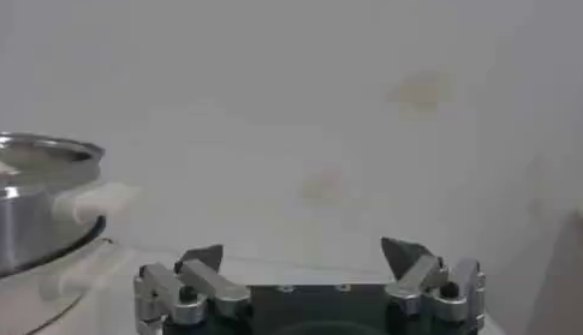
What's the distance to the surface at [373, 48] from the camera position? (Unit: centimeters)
63
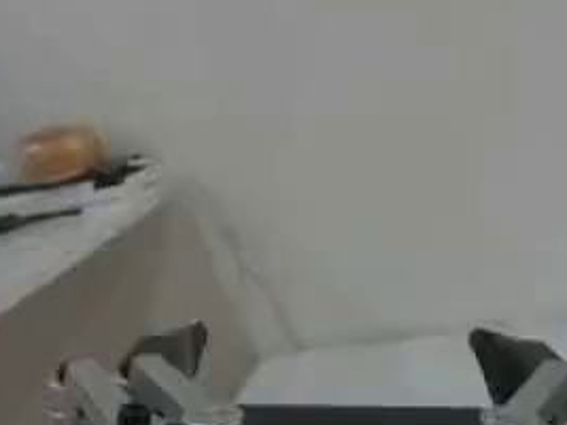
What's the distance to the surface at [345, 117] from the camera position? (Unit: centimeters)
70
